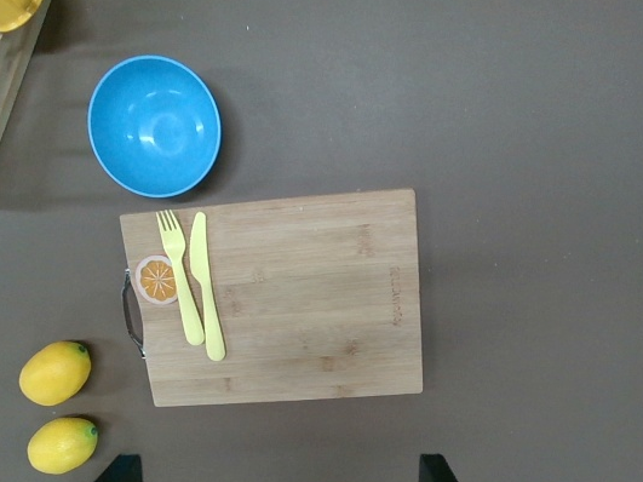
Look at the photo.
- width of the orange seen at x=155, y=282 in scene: 4 centimeters
